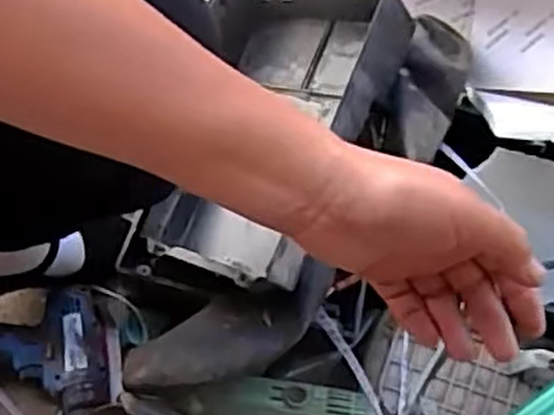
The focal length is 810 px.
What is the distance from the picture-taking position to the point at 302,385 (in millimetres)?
806

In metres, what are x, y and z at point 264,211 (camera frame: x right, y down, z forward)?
(-0.007, 0.002, 0.409)

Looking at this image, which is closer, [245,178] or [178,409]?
[245,178]

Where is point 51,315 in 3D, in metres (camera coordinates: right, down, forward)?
(-0.244, 0.117, 0.859)

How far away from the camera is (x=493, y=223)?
1.311ft

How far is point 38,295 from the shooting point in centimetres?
88.9

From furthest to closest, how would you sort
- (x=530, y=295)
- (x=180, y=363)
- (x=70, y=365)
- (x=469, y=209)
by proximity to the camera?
(x=70, y=365) → (x=180, y=363) → (x=530, y=295) → (x=469, y=209)

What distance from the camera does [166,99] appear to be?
1.268 feet

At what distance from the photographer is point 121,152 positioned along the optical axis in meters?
0.41

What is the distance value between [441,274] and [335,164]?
4.52 inches

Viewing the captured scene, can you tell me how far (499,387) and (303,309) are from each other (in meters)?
0.25

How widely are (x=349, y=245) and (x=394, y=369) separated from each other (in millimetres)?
463

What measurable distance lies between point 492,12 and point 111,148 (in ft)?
2.26

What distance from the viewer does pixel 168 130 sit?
1.287 feet

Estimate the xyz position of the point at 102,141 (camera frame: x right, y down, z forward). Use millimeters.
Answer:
(-88, -33, 403)

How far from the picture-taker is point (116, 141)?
401 mm

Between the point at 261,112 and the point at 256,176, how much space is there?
0.102 feet

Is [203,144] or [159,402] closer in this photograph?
[203,144]

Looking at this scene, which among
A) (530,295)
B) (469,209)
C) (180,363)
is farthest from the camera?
(180,363)

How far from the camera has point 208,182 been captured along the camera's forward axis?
16.02 inches

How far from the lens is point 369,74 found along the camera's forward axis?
31.42 inches

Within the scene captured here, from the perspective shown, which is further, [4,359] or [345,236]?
[4,359]

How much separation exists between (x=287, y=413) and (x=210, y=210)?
0.745ft
